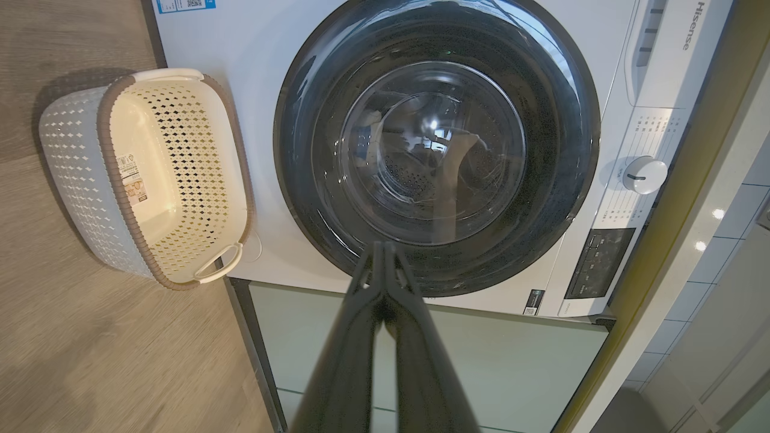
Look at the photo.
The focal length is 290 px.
Q: Which of the white dial or the basket at (x=140, y=136) could be photographed in full against the smaller backdrop? Answer in JSON.
A: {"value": "the white dial"}
Q: From one position equally far from both, which of the basket at (x=140, y=136) or the white dial would still fit entirely in the frame at a tighter zoom? Answer in JSON.
A: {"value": "the white dial"}
